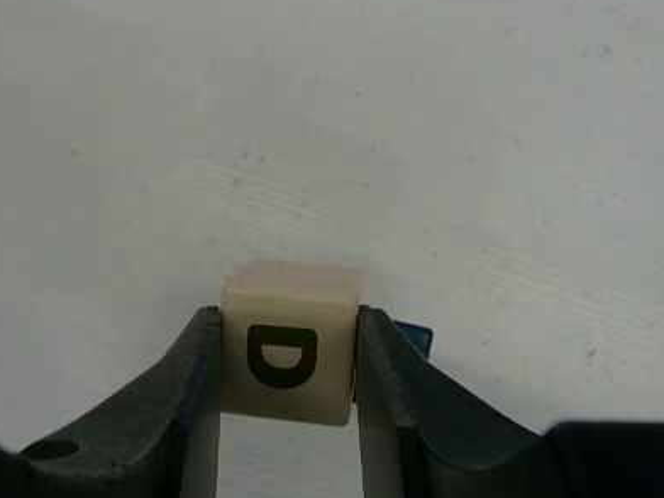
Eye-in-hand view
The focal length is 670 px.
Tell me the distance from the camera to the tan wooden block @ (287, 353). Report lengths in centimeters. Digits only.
14.6
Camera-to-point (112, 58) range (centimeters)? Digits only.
33.6
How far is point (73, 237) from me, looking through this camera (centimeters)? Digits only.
32.3
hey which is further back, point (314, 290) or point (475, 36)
point (475, 36)
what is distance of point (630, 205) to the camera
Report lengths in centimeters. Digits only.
29.1
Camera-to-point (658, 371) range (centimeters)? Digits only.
28.1
